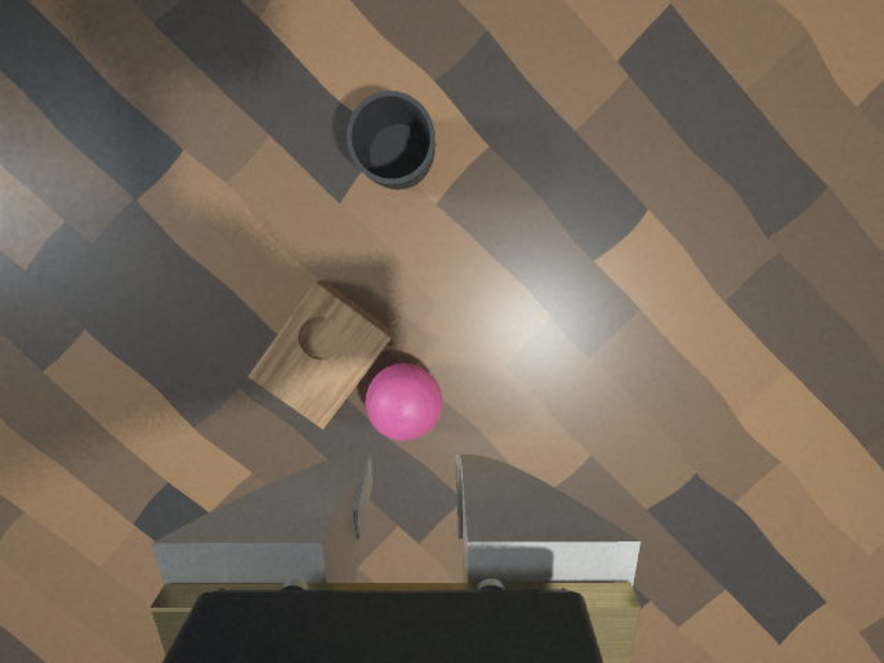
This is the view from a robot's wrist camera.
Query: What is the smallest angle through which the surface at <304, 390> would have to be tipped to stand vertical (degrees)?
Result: 90
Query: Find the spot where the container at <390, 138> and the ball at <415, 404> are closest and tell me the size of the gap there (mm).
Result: 94
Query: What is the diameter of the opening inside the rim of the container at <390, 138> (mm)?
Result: 37
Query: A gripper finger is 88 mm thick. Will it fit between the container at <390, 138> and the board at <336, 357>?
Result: No.
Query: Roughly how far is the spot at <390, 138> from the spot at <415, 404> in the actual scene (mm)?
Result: 145
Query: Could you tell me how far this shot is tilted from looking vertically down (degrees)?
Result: 10
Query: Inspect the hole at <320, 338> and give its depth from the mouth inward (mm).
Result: 4
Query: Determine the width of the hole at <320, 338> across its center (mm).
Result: 24
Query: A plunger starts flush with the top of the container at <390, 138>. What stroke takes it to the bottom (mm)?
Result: 42
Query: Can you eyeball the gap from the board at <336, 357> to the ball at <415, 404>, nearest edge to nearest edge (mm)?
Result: 6
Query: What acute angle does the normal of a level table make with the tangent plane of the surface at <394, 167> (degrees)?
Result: 90
